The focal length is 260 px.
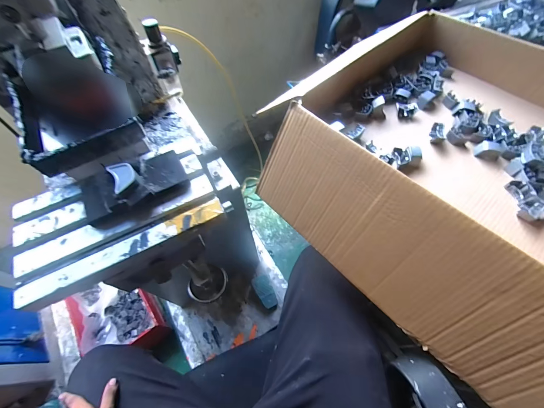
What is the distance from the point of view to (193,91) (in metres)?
0.98

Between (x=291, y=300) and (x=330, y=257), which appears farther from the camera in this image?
(x=291, y=300)

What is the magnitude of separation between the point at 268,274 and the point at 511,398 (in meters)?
0.75

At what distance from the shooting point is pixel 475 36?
51.7 centimetres

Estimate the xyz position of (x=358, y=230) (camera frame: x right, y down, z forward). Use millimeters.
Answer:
(136, 42, 402)

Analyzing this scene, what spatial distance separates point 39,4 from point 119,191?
156 millimetres

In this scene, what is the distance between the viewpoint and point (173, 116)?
45.8cm

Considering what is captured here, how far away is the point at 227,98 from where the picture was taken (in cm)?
108.8

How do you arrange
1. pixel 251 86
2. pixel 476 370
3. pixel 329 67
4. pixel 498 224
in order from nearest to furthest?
pixel 476 370
pixel 498 224
pixel 329 67
pixel 251 86

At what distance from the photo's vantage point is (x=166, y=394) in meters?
0.47

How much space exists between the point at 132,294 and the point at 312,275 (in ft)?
2.60

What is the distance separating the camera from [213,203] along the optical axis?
266mm

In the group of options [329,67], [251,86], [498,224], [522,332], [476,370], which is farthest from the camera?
[251,86]

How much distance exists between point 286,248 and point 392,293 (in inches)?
31.76

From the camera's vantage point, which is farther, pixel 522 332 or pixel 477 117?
pixel 477 117

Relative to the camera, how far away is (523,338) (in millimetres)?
300

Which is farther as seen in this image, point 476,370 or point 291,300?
point 291,300

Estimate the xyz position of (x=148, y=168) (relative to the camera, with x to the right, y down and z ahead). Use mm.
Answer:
(-135, -38, 278)

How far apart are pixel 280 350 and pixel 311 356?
72 millimetres

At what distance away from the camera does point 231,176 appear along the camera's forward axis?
1.783 feet

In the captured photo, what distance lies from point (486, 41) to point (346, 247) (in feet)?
1.67

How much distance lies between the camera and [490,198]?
0.42 metres

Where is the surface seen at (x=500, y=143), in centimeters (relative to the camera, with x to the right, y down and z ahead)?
(40.8, -10.7, 45.5)
